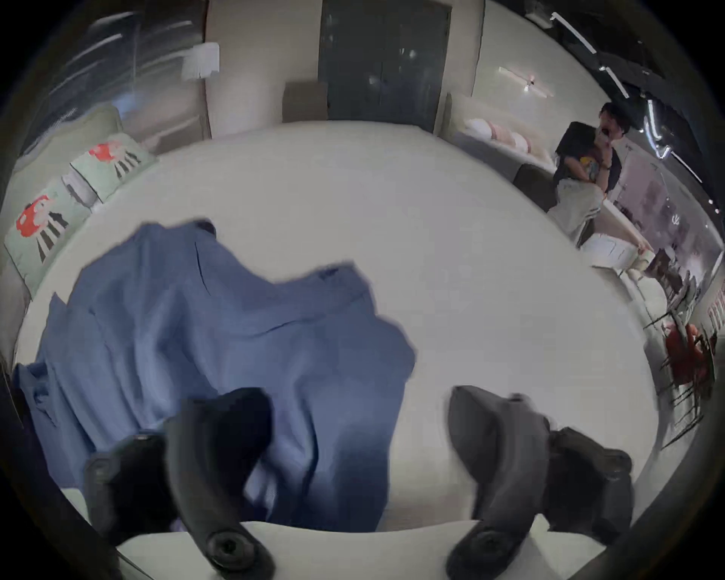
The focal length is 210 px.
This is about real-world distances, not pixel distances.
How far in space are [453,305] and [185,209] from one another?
0.378 meters

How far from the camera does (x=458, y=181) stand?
355 mm

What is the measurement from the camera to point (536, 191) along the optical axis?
1017 millimetres

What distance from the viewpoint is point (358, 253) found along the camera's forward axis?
189 millimetres

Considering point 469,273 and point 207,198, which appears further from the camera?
point 207,198

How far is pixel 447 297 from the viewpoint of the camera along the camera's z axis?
16.2 cm

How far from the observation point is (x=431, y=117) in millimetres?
2017

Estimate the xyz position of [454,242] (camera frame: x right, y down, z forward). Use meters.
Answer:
(0.099, -0.053, 0.214)

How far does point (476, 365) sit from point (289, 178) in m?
0.349

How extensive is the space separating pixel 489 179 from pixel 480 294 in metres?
0.424

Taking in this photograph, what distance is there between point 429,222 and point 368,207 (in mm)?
74

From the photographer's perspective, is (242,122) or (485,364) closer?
(485,364)

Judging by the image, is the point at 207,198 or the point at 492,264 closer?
the point at 492,264

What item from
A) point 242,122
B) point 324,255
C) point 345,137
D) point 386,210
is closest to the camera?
point 324,255

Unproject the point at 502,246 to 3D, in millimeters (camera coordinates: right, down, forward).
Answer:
(170, -54, 222)

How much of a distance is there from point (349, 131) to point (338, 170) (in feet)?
1.669

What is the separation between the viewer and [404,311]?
15.1 cm

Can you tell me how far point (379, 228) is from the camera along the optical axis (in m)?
0.217

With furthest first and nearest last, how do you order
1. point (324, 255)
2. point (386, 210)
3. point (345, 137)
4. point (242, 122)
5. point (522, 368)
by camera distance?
1. point (242, 122)
2. point (345, 137)
3. point (386, 210)
4. point (324, 255)
5. point (522, 368)

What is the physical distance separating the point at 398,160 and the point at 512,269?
1.113 feet

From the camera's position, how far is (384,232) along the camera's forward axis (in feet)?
0.699

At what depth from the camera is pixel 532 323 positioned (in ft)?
0.495

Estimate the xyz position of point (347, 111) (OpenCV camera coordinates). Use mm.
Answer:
(-174, -2088, 1917)
